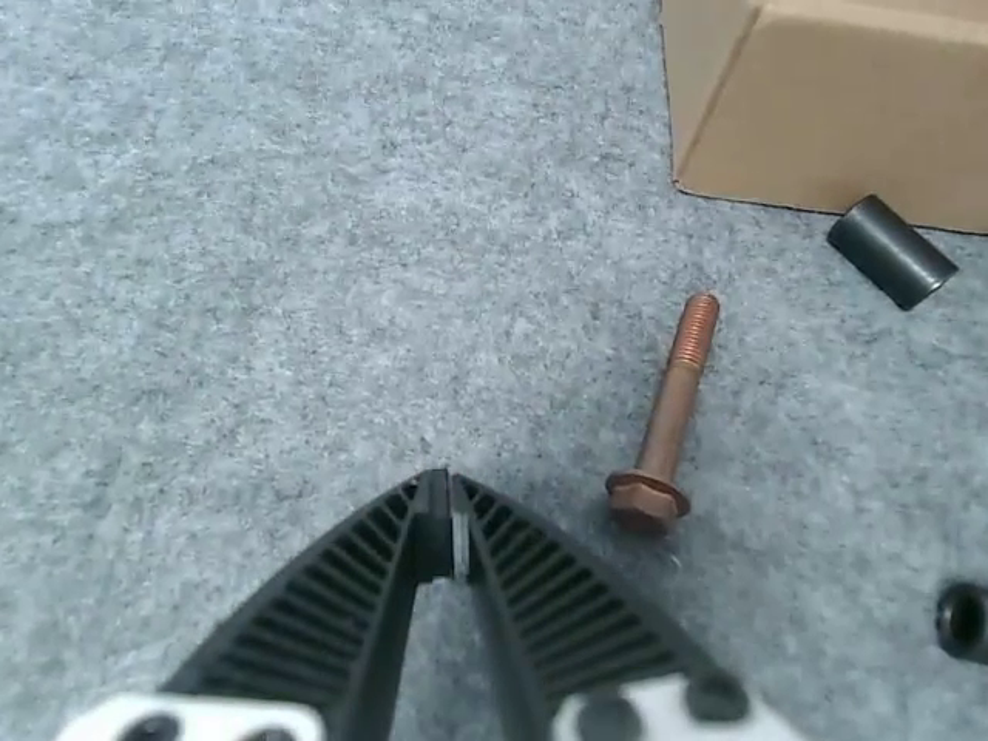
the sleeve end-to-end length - 3.4 cm
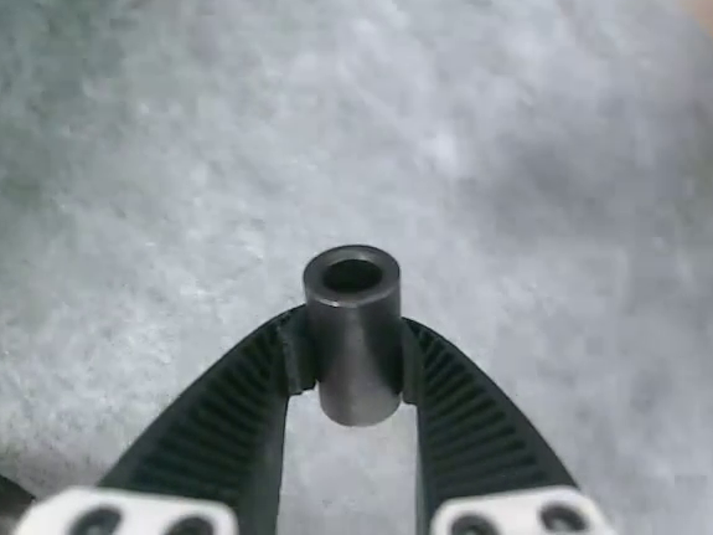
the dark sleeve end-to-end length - 4.1 cm
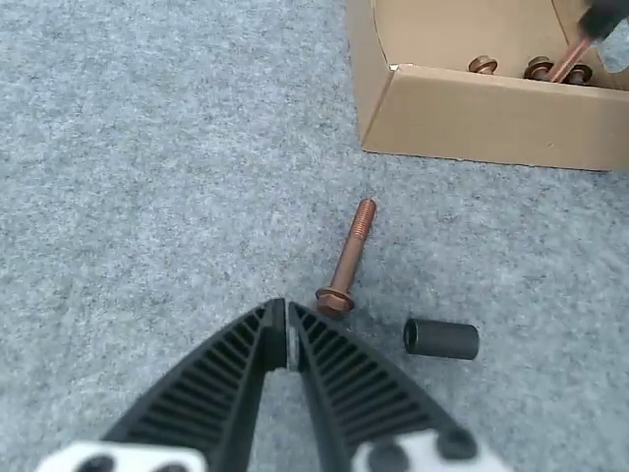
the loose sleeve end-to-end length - 3.7 cm
